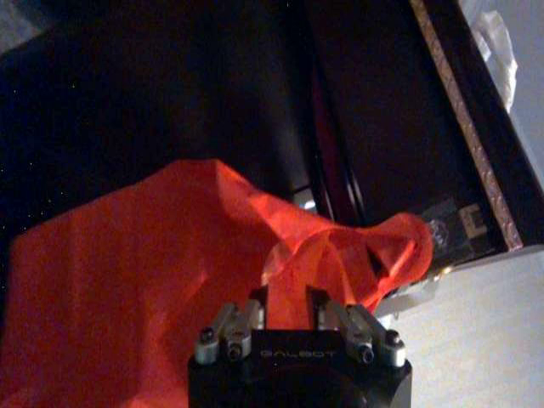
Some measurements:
* **distance from the garbage bag @ [127, 281] to the surface at [465, 132]:** 41.4 cm.
* **distance from the surface at [338, 238] to the surface at [8, 345]:** 37.8 cm.
* **distance from the surface at [38, 254] to the surface at [203, 178]:** 22.9 cm.
* **distance from the surface at [389, 198] to the surface at [382, 232]:** 4.4 cm.
* **the garbage bag @ [127, 281] depth from viewpoint:** 31.1 cm.
* **measured depth of the surface at [382, 232]:** 31.4 cm.
* **the surface at [38, 254] camera distance:** 34.8 cm.
